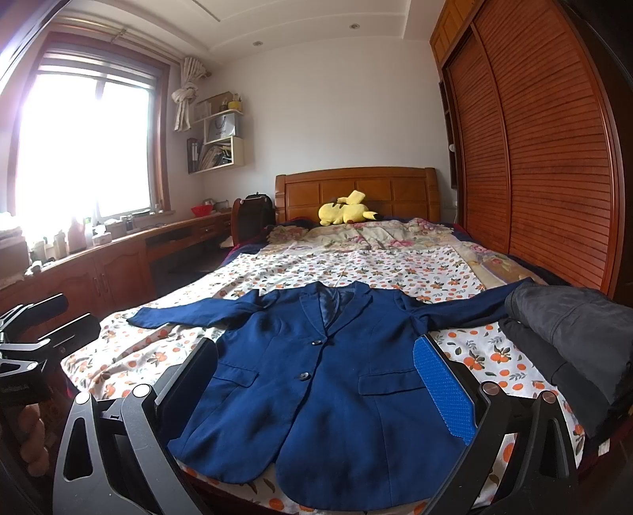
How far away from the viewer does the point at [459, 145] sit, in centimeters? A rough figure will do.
143 cm
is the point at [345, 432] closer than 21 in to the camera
yes
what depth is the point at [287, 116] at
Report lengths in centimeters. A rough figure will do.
202 cm
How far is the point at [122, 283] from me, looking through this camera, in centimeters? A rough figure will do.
105 cm
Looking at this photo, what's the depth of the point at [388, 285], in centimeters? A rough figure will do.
81 cm
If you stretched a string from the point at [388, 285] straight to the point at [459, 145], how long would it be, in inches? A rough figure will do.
56 in
